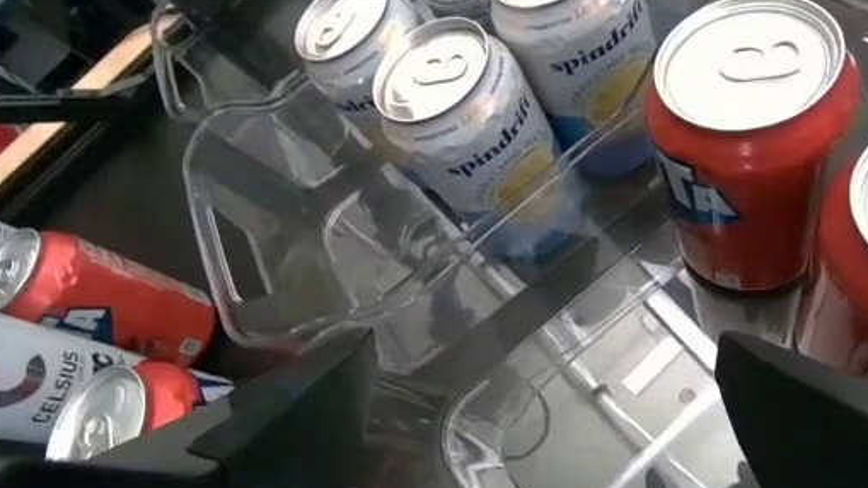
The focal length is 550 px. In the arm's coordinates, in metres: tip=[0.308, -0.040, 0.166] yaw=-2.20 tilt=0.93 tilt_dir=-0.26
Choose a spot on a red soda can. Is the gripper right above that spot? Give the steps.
Red soda can: pixel (135, 398)
Where the gripper would land: (683, 450)
Gap right in the image: about -0.192 m
Gap up in the image: about 0.015 m
Image right, in the arm's axes = (cos(yaw), sin(yaw)) = (cos(-2.20), sin(-2.20)) = (-0.589, -0.808)
Image up, in the arm's axes = (-sin(yaw), cos(yaw)) = (0.808, -0.589)
Move = gap right * image right + gap up * image up = -0.192 * (-0.589, -0.808) + 0.015 * (0.808, -0.589) = (0.125, 0.146) m
Target = tip + move = (0.308, -0.040) + (0.125, 0.146) = (0.433, 0.106) m
Length of the move = sqrt(0.125^2 + 0.146^2) = 0.192 m
Lined up (within 0.02 m)? 0.192 >= 0.02, so no
